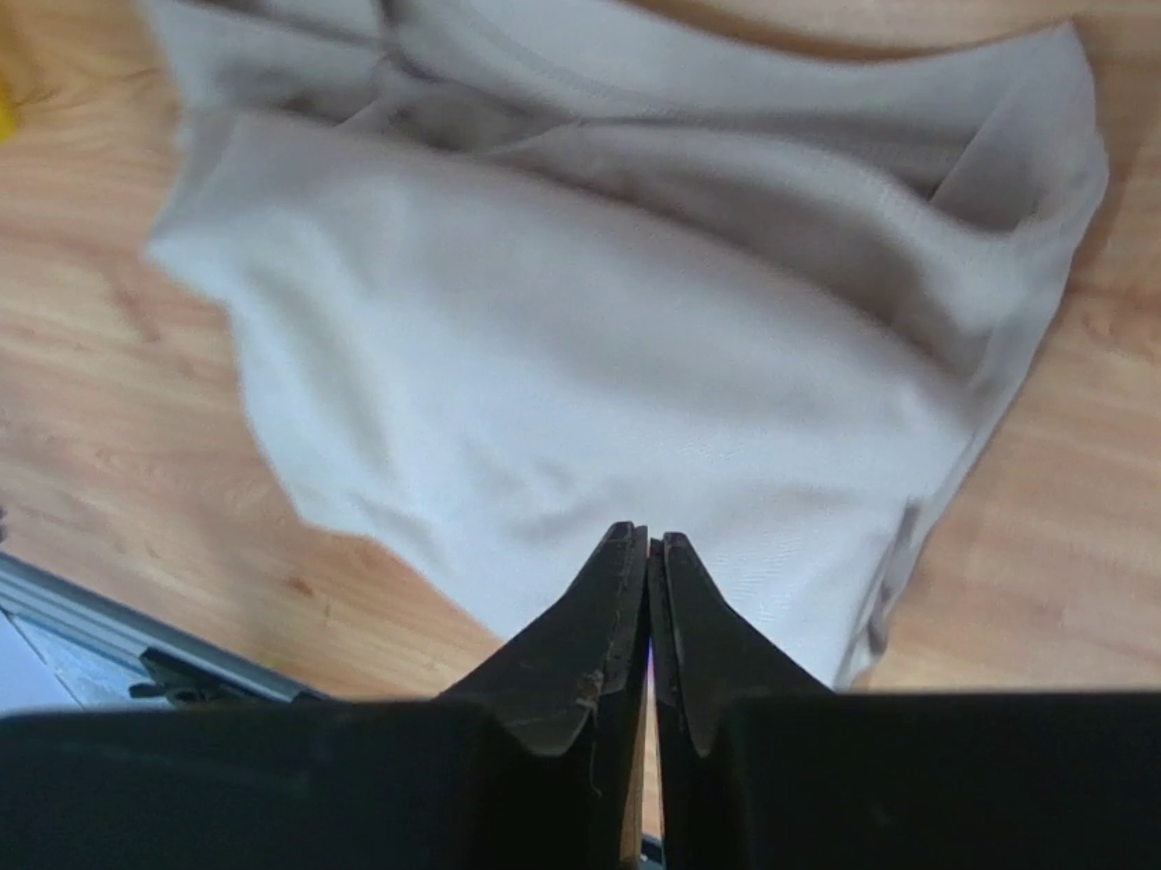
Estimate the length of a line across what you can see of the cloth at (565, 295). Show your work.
Physical span ≈ 21.5 cm
Opposite edges: (153, 231), (1028, 368)
Span in the image = sqrt((1028 - 153)^2 + (368 - 231)^2) = 886 px
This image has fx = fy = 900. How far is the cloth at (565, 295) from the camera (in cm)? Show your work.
Depth = focal length * physical span / span in the image = 900 * 21.5 / 886 = 21.8 cm
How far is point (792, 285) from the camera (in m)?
0.193
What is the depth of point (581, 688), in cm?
8.0
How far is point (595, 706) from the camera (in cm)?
7.4
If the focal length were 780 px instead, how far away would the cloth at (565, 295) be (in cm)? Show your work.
Depth = focal length * physical span / span in the image = 780 * 21.5 / 886 = 18.9 cm
